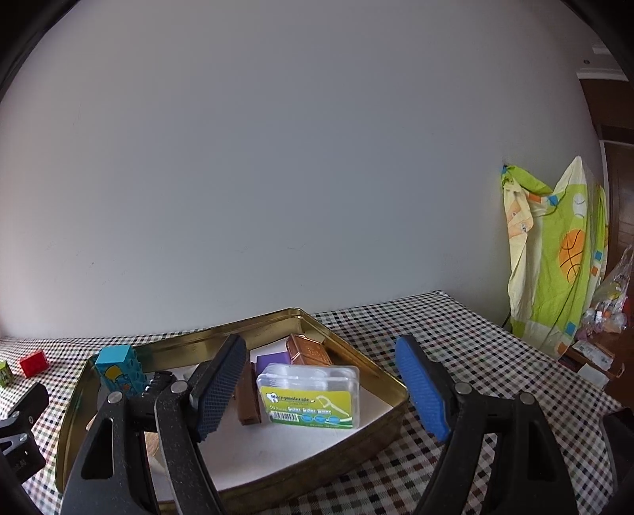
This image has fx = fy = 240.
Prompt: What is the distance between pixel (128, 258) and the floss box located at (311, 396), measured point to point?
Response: It comes to 37.0 centimeters.

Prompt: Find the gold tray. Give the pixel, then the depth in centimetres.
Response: (357, 359), 22.7 centimeters

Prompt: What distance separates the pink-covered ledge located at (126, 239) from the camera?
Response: There isn't a pink-covered ledge in this view.

